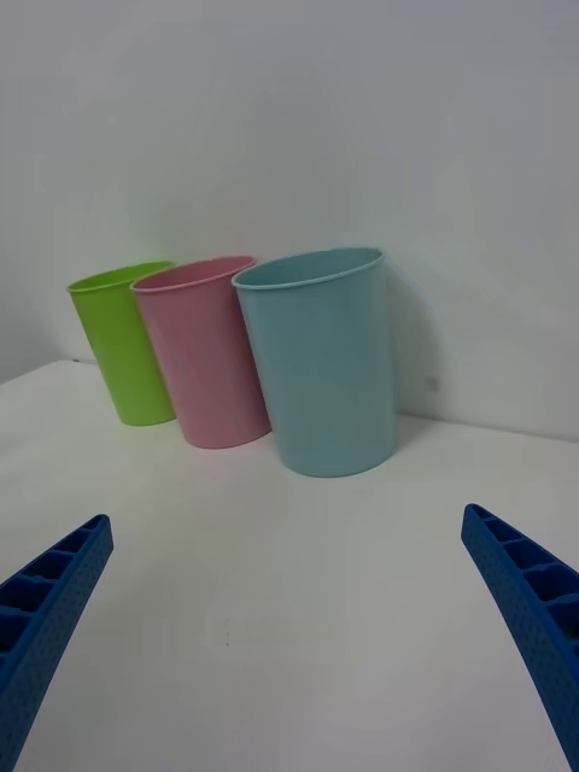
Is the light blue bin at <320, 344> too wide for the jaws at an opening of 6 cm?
Yes
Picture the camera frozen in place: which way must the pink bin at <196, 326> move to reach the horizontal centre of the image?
Right
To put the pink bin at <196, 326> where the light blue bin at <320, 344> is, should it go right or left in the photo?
Right
